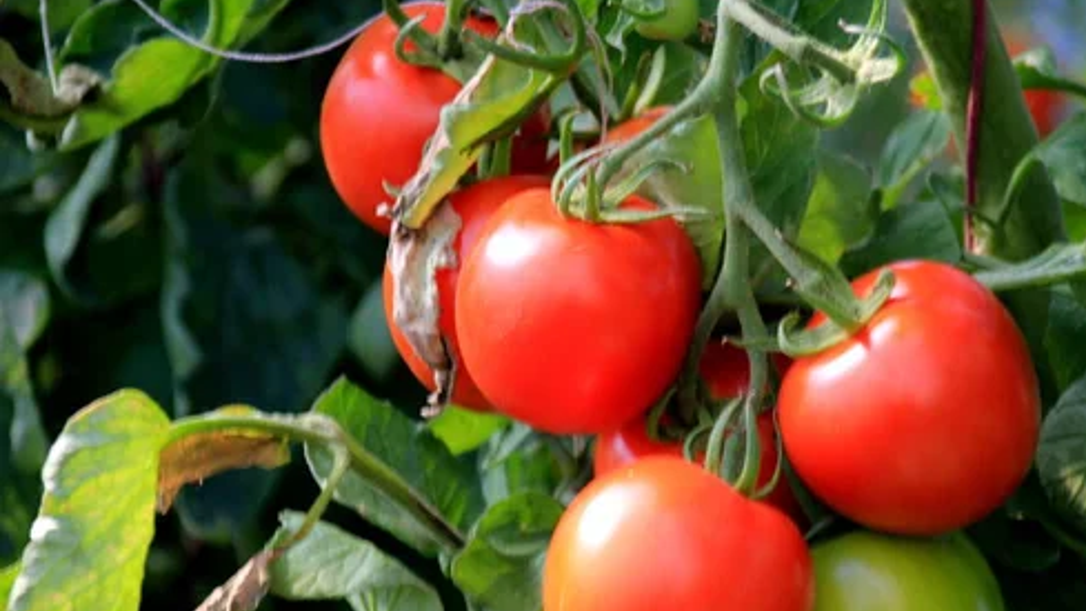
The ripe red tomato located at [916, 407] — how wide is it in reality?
6.4 cm or so.
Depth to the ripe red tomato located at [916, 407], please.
Looks like 62.8 cm.
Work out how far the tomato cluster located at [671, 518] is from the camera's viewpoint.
It's about 62.0 cm away.
